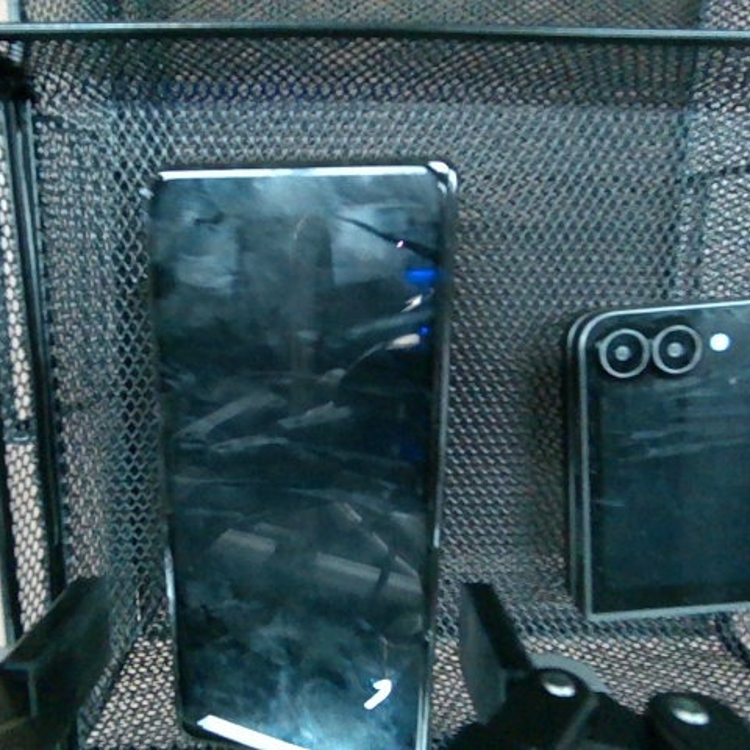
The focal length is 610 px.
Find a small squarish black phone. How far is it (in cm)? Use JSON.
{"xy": [702, 453], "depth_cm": 15.2}
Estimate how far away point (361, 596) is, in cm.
15.8
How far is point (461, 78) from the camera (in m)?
0.146
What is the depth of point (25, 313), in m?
0.152
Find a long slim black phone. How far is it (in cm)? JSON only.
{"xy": [302, 453], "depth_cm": 15.4}
